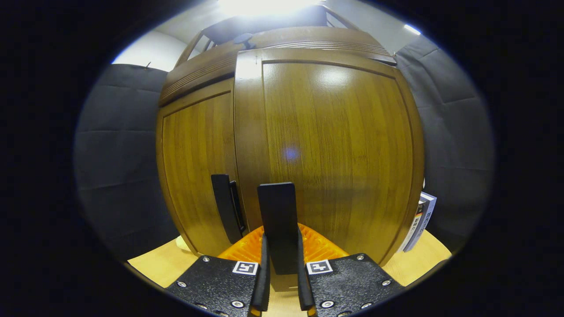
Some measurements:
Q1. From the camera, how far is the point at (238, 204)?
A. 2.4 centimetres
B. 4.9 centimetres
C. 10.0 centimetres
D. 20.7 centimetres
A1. D

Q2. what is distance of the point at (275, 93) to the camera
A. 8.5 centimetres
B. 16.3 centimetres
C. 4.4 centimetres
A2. B

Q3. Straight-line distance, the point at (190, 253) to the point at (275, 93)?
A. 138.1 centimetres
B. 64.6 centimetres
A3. B

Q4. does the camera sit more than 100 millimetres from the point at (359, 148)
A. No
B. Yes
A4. B

